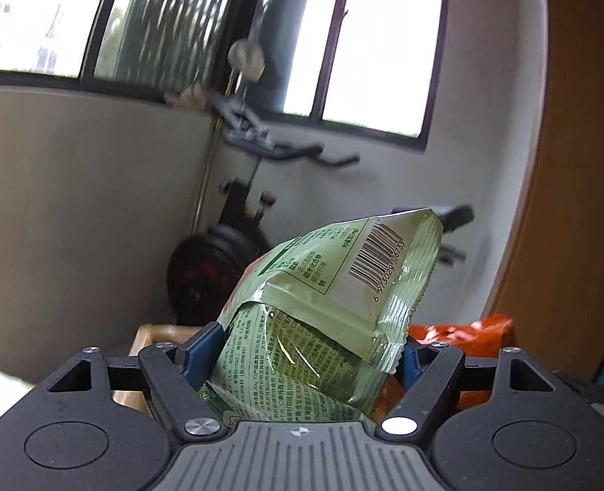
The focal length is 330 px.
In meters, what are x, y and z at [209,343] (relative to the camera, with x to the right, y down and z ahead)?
(-0.034, 0.036, 0.115)

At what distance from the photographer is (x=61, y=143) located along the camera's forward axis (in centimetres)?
80.2

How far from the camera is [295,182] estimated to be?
4.417 feet

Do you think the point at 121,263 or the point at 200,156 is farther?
the point at 200,156

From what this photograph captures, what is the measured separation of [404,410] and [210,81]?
5.833ft

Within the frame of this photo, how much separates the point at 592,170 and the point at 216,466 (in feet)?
2.290

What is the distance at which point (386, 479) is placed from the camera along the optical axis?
44mm

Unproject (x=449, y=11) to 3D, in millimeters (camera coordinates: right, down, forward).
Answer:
(597, -959, 1022)

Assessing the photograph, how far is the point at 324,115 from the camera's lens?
1.430 meters

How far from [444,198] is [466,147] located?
0.207 metres

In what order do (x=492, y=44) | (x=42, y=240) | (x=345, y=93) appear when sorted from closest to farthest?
(x=42, y=240) → (x=492, y=44) → (x=345, y=93)

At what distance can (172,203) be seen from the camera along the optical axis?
133.6cm

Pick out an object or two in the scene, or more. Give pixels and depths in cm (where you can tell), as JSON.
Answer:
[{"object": "orange snack bag", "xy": [459, 336]}, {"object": "green snack bag", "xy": [334, 296], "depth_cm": 11.6}]

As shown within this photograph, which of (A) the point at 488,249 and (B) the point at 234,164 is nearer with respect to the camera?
(A) the point at 488,249

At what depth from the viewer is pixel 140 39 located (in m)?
1.132

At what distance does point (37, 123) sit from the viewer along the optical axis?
70.0 cm

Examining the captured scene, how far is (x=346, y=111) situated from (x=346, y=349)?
1.433 m

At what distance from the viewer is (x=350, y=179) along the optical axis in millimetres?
1243
